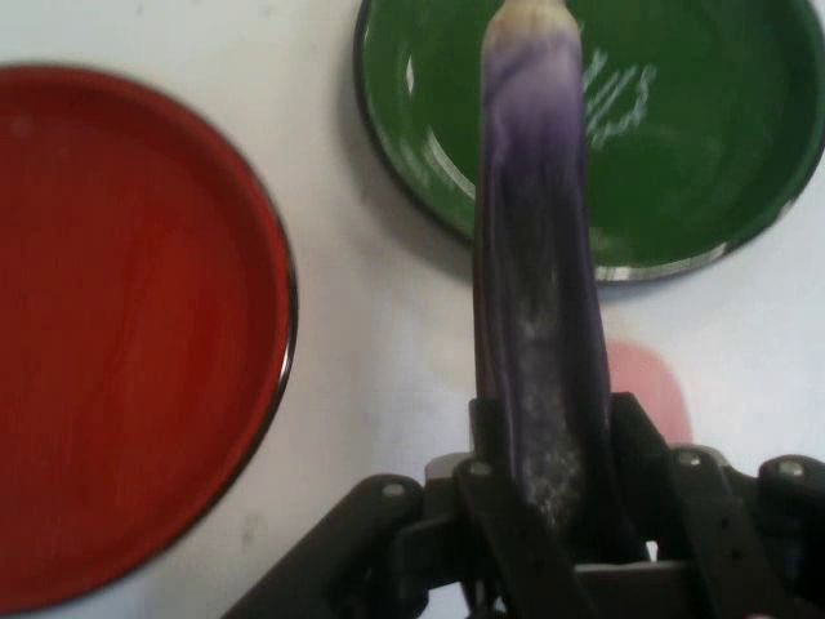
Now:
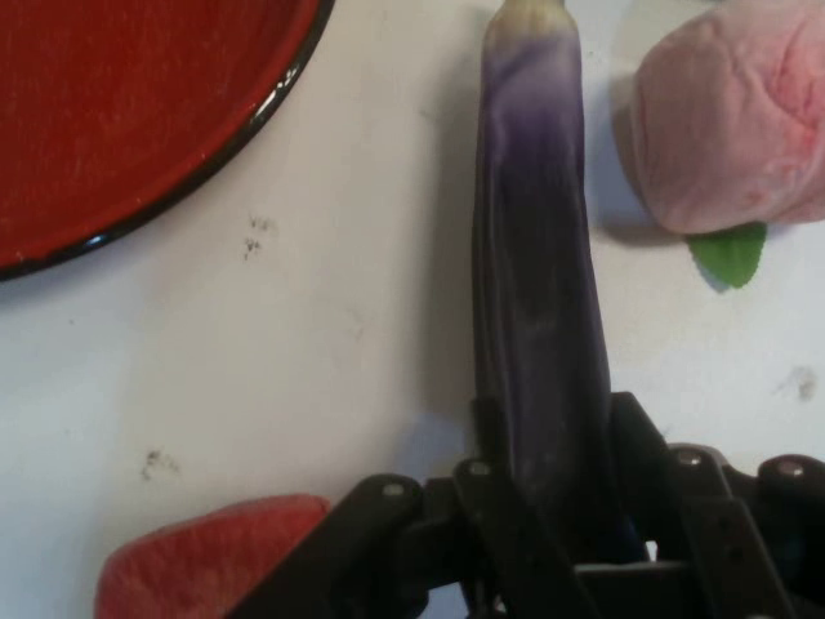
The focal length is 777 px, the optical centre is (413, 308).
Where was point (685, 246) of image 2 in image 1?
hidden
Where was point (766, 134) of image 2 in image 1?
hidden
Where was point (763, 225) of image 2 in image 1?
hidden
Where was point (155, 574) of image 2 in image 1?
out of view
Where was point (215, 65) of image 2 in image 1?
[210, 411]
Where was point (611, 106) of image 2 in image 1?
hidden
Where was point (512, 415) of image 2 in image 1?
moved
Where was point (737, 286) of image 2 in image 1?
hidden
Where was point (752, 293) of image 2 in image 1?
hidden
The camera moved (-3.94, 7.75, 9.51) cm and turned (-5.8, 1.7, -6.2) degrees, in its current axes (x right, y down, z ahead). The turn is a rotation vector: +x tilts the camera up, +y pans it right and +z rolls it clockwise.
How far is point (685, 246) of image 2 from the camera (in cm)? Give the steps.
In image 1: hidden, so can't triangulate
Estimated depth ≈ 25.5 cm
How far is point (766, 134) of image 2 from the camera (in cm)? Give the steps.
In image 1: hidden, so can't triangulate
Estimated depth ≈ 20.2 cm
